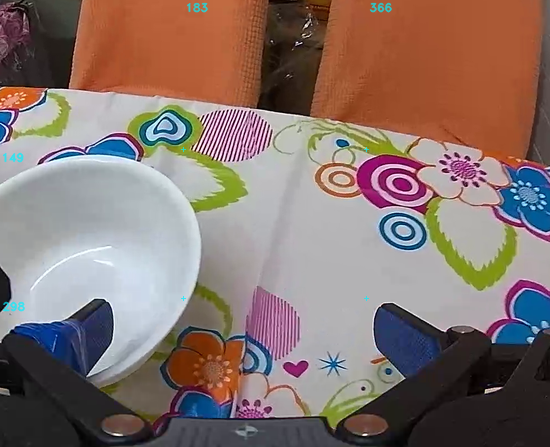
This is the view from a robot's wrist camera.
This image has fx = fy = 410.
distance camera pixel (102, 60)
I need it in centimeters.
About 70.2 centimetres from the camera.
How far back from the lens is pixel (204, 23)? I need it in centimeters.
Estimated at 61.4 centimetres.
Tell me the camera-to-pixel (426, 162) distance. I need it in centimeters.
The depth is 26.6 centimetres.
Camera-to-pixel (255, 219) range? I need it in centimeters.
I'd say 22.5 centimetres.
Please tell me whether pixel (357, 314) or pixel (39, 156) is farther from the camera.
Pixel (39, 156), I'd say.
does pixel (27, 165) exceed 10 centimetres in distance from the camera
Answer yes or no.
Yes
